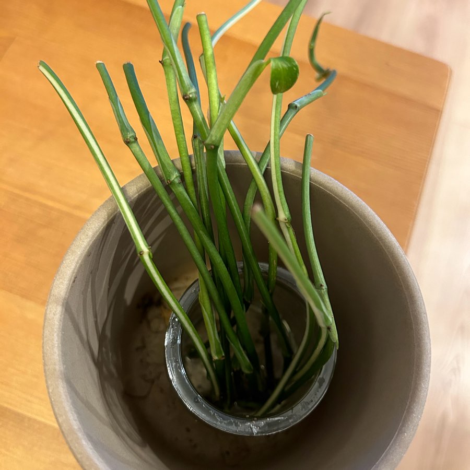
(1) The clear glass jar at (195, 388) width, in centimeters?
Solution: 7.9 cm.
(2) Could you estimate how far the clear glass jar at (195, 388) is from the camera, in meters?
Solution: 0.344 m.
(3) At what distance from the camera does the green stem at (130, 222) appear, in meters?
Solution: 0.267 m.
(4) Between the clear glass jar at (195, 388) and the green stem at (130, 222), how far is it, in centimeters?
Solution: 11.3 cm.
